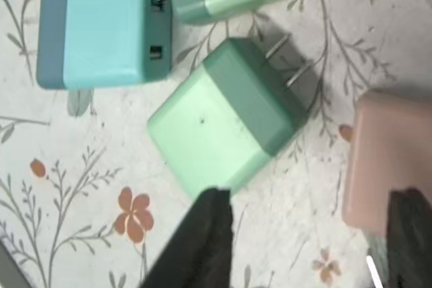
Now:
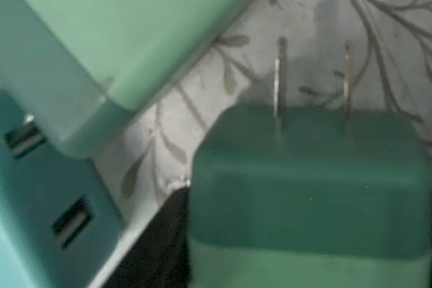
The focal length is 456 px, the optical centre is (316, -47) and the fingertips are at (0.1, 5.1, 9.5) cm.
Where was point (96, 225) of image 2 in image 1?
[161, 62]
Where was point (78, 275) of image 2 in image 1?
[151, 74]
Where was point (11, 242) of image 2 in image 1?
[135, 42]
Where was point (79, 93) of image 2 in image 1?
out of view
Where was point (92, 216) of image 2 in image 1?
[162, 57]
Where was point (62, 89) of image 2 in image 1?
out of view
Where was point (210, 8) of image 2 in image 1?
out of view
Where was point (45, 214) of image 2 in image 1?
[150, 40]
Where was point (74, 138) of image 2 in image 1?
[182, 12]
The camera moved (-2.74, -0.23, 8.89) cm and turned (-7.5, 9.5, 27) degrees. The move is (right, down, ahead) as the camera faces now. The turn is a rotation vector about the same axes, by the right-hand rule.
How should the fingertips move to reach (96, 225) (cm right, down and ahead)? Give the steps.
Same point in image 1: (161, 62)
Lens distortion: small
With the camera's turn undone = (161, 62) rotated by (7.5, -9.5, -27) degrees = (137, 85)
Disparity in y = 85 - 225 = -140 px
Pixels from centre = 85 - (-47) = 132 px
Depth = (focal length * move down - pixels from centre * move ahead) / disparity = (456 * (-0.23) - 132 * 8.89) / (-140) = (-104.88 - 1173.48) / (-140) = -1278.36 / (-140) = 9.1 cm
Right of the camera ~ -4.4 cm
Down from the camera ~ 5.1 cm
From the fingertips = (right, down, depth) - fingertips = (-4.4, 5.1, 9.1) - (0.1, 5.1, 9.5) = (-4.5, 0.0, -0.4) cm
Is that point where the fingertips would close? maybe
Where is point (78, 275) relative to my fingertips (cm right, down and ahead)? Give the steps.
Same point in image 1: (151, 74)
Lens distortion: small
With the camera's turn undone = (151, 74) rotated by (7.5, -9.5, -27) degrees = (134, 100)
Disparity in y = 100 - 275 = -175 px
Pixels from centre = 100 - (-47) = 147 px
Depth = (focal length * move down - pixels from centre * move ahead) / disparity = (456 * (-0.23) - 147 * 8.89) / (-175) = (-104.88 - 1306.83) / (-175) = -1411.71 / (-175) = 8.1 cm
Right of the camera ~ -4.2 cm
Down from the camera ~ 5.4 cm
From the fingertips = (right, down, depth) - fingertips = (-4.2, 5.4, 8.1) - (0.1, 5.1, 9.5) = (-4.3, 0.3, -1.4) cm
Is that point where the fingertips would close? maybe
